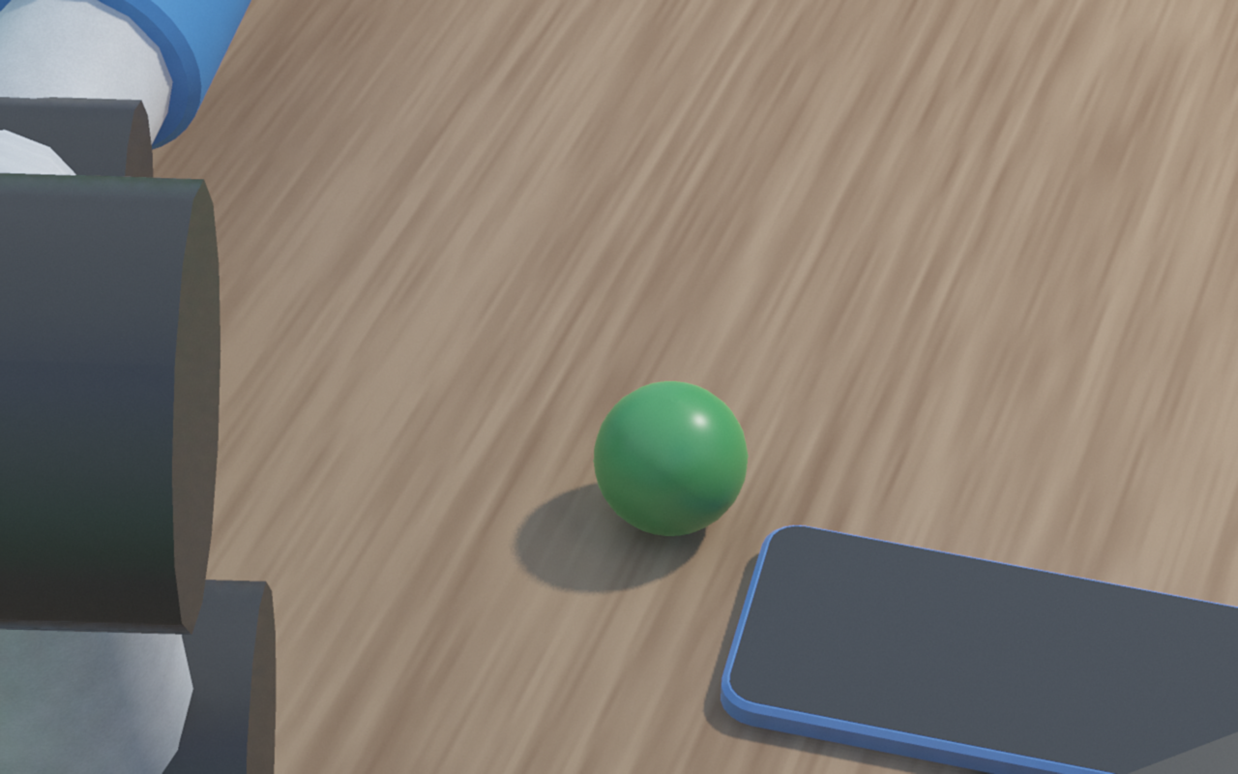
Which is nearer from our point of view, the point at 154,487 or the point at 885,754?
the point at 154,487

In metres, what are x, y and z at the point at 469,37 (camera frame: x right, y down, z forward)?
(-0.050, -0.117, 1.112)

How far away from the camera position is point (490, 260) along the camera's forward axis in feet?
3.35

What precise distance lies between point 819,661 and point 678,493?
6.1 cm

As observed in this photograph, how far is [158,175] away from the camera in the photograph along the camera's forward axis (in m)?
1.05

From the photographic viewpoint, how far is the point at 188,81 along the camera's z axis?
958mm

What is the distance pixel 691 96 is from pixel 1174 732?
0.32 m

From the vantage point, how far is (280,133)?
1066mm

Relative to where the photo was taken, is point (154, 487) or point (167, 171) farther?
point (167, 171)

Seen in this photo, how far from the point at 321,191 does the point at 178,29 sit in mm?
109

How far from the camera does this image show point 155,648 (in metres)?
0.60

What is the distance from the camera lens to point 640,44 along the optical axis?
111.3 centimetres

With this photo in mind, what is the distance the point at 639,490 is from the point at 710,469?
0.066 feet

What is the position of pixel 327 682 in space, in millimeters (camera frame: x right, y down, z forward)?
(-77, 78, 879)

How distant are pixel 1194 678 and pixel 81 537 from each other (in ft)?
1.47

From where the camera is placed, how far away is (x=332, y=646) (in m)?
0.89

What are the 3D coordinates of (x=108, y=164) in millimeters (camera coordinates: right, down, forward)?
(-136, -59, 885)

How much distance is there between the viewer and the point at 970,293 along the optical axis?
1.02 meters

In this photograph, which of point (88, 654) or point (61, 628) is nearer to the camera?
point (61, 628)

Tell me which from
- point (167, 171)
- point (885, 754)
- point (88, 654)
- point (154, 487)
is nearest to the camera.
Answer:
point (154, 487)

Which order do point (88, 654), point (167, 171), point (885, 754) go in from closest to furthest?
point (88, 654)
point (885, 754)
point (167, 171)

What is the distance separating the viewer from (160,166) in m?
1.05

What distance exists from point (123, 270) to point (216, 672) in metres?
0.17
